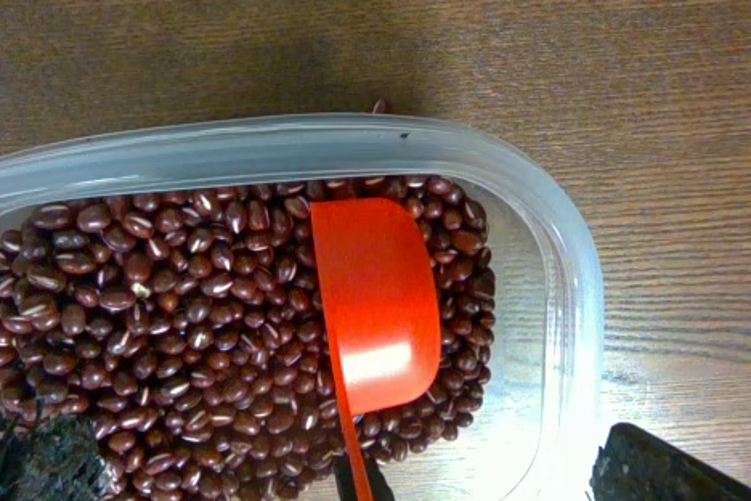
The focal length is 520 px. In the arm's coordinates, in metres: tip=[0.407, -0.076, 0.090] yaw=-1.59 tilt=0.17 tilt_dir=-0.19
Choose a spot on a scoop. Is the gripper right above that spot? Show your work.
Scoop: at (379, 296)
Where the gripper would land: (351, 365)
Error right in the image ≈ 0.007 m
Error up in the image ≈ 0.015 m
Image right, in the arm's axes = (cos(yaw), sin(yaw)) = (cos(-1.59), sin(-1.59)) = (-0.019, -1.000)
Image up, in the arm's axes = (-sin(yaw), cos(yaw)) = (1.000, -0.019)
Move = error right × image right + error up × image up = 0.007 × (-0.019, -1.000) + 0.015 × (1.000, -0.019) = (0.015, -0.007) m
New position = tip + move = (0.407, -0.076) + (0.015, -0.007) = (0.422, -0.083) m
Length of the move = √(0.015² + (-0.007)²) = 0.017 m
Lined up (within 0.02 m)? 0.017 < 0.02, so yes
